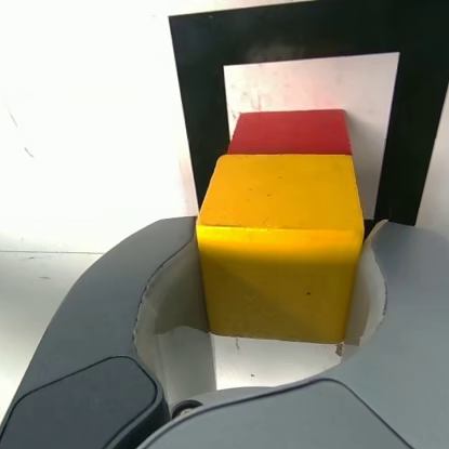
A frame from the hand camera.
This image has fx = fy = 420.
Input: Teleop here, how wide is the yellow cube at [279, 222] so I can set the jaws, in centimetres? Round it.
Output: approximately 4 centimetres
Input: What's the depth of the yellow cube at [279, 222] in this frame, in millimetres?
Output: approximately 102 millimetres
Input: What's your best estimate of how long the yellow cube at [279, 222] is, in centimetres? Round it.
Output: approximately 5 centimetres
